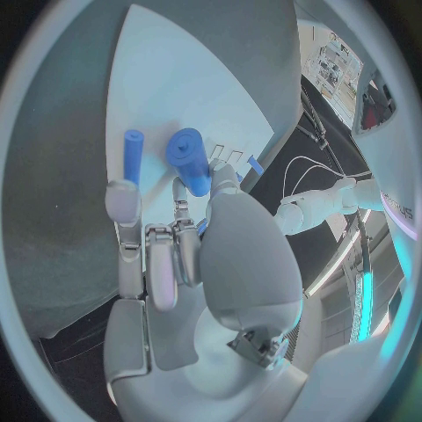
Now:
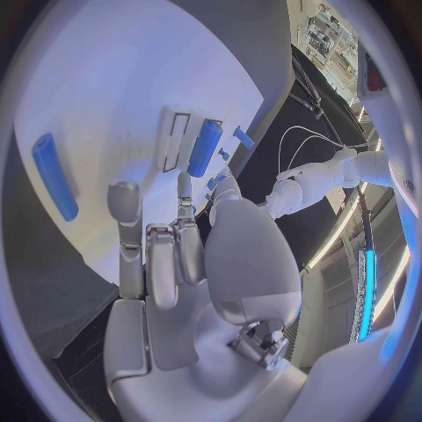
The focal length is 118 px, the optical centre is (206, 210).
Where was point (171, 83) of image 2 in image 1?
[217, 123]
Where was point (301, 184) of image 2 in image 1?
[303, 208]
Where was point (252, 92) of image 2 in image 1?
[265, 128]
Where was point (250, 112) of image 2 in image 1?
[261, 144]
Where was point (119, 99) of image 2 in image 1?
[187, 126]
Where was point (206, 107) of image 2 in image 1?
[232, 140]
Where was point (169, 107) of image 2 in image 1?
[212, 138]
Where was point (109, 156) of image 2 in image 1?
[169, 162]
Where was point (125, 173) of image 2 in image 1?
[174, 177]
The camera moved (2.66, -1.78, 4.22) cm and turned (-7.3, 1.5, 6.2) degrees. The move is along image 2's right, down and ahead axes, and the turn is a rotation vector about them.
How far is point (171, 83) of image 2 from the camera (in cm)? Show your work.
Same point in image 1: (217, 123)
Lens distortion: too large to triangulate
Depth by eye ≈ 7.0 cm
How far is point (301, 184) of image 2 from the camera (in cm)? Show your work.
Same point in image 1: (303, 208)
Lens distortion: too large to triangulate
Depth by eye ≈ 28.6 cm
